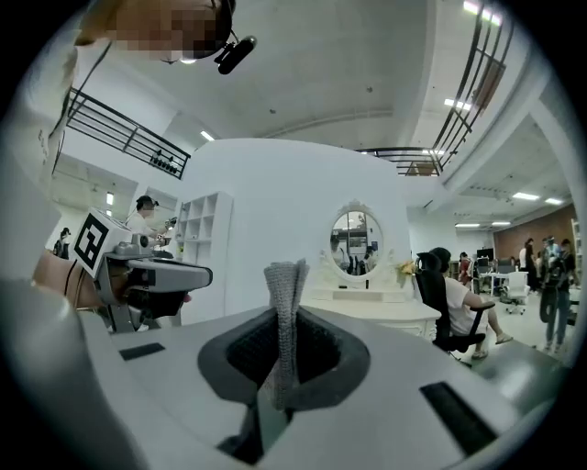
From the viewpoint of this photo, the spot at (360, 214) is 1208 mm away.
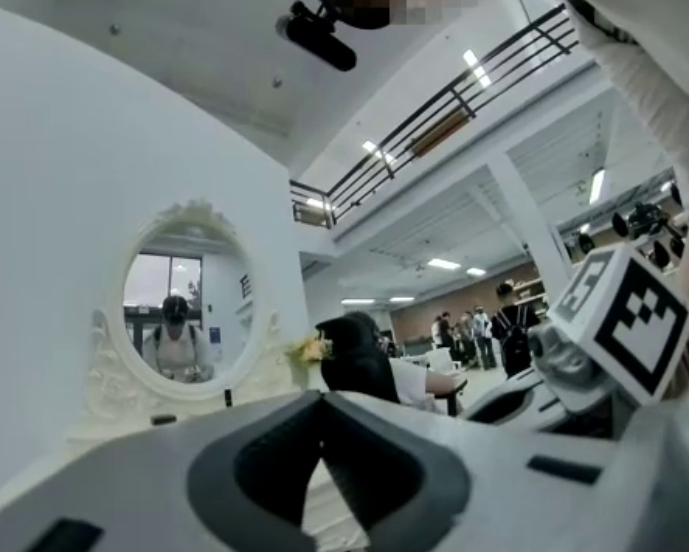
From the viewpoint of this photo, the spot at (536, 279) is 5180 mm away.
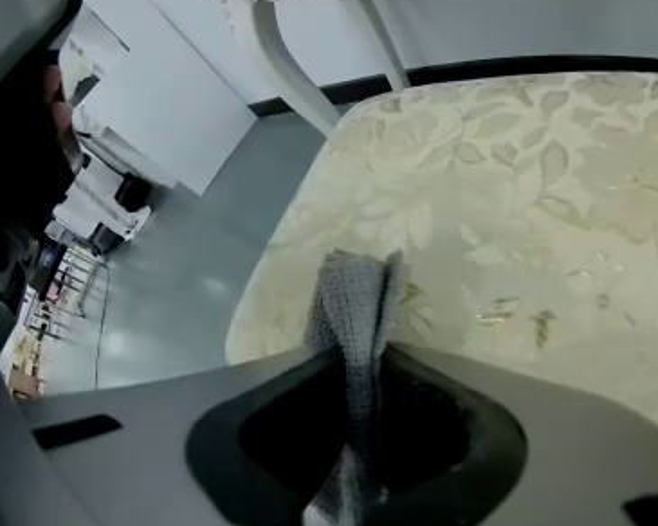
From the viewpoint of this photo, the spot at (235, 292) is 1012 mm away.
